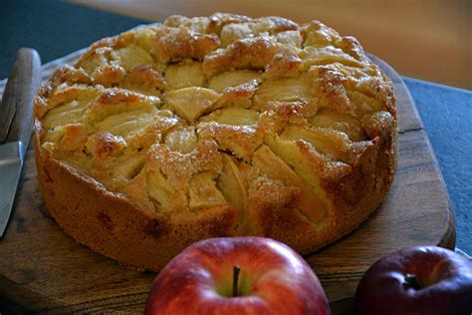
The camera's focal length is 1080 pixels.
Operator: How long do you think the round cake seen at (214, 136) is? A rough figure will do. Write numbers in words.
Robot: Twenty-three centimetres
